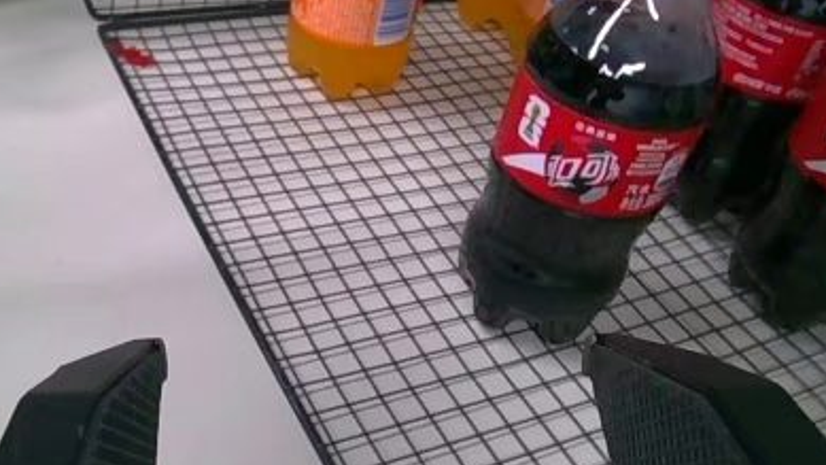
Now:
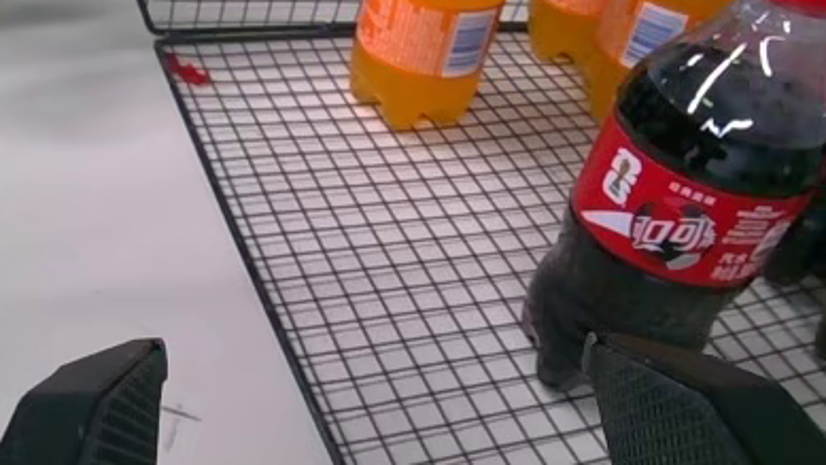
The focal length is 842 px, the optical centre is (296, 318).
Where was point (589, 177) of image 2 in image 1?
[506, 124]
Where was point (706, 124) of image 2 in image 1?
[602, 68]
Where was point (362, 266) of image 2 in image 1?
[308, 225]
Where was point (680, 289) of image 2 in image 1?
[595, 222]
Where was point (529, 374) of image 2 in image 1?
[468, 314]
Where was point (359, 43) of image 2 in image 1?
[294, 18]
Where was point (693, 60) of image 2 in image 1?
[590, 11]
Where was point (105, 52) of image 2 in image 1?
[50, 35]
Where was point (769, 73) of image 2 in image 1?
[656, 18]
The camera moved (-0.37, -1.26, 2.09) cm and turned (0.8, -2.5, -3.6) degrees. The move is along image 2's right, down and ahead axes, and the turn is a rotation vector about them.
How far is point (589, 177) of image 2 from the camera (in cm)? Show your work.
Match in image 1: (506, 124)
Lens distortion: small
Corrected for the turn = (506, 124) rotated by (-0.8, 2.5, 3.6) degrees = (556, 149)
Parallax in x = 556 - 589 = -33 px
Pixels from centre = 556 - 296 = 260 px
Depth = (focal length * move right - pixels from centre * move ahead) / parallax = (842 * (-0.37) - 260 * 2.09) / (-33) = (-311.54 - 543.4) / (-33) = -854.94 / (-33) = 25.9 cm
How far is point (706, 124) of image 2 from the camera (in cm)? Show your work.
Match in image 1: (602, 68)
Lens distortion: small
Corrected for the turn = (602, 68) rotated by (-0.8, 2.5, 3.6) degrees = (658, 98)
Parallax in x = 658 - 706 = -48 px
Pixels from centre = 658 - 296 = 362 px
Depth = (focal length * move right - pixels from centre * move ahead) / parallax = (842 * (-0.37) - 362 * 2.09) / (-48) = (-311.54 - 756.58) / (-48) = -1068.12 / (-48) = 22.3 cm
